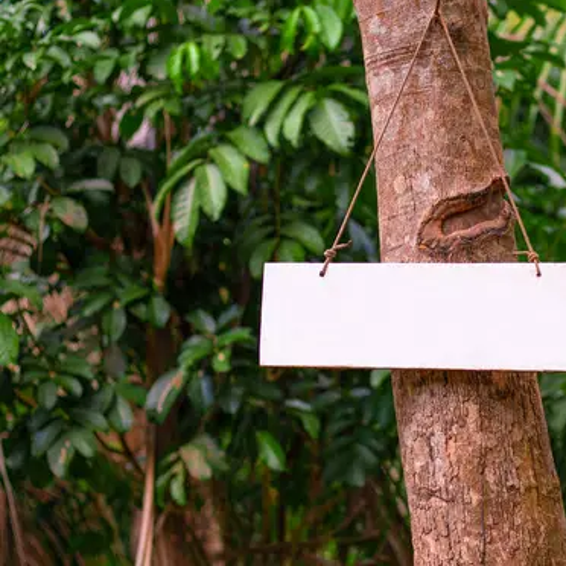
- width of the green leaf near (186,212)? (Unit: meters)
- About 0.04 m.
- How far do you reckon the bark scar on trunk near (466,219) is from the white painted board near (443,315)? (Unit: meters)
- About 0.12 m.
- How long is the green leaf near (186,212), as best you can tell? (Unit: meters)
- About 0.10 m.
- What is the maximum extent of the bark scar on trunk near (466,219)? (Unit: meters)
- About 0.11 m.
- Which is the more distant of the bark scar on trunk near (466,219) and the green leaf near (186,212)?
- The green leaf.
